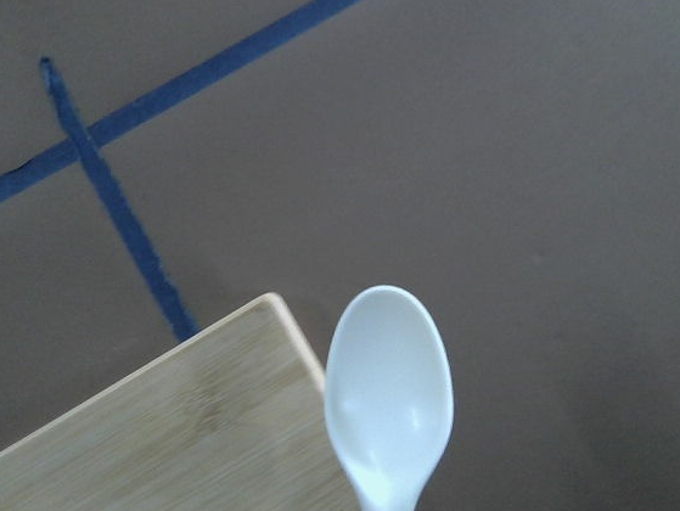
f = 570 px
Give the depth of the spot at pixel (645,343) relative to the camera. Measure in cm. Its depth is about 23.7 cm.
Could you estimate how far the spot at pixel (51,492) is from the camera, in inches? It's 8.3 in away.
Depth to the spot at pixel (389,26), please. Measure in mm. It's about 240 mm away.
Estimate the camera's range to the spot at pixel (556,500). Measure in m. Its depth is about 0.234 m.
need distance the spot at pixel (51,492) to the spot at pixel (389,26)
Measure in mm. I'd say 228 mm.
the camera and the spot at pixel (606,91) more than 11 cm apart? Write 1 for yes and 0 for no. 1
